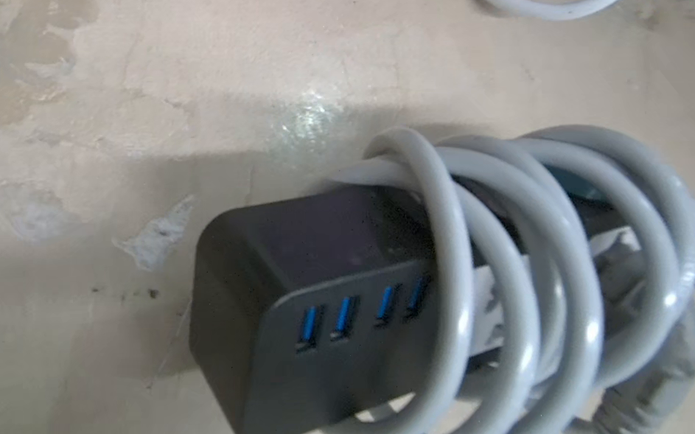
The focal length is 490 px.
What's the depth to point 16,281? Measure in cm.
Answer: Approximately 12.2 cm.
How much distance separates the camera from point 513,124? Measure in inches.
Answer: Around 9.8 in.
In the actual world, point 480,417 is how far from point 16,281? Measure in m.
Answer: Somewhere around 0.123 m.
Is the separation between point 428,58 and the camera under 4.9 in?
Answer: No.
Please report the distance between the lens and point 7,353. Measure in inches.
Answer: 4.6 in or so.
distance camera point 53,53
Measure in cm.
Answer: The depth is 14.0 cm.
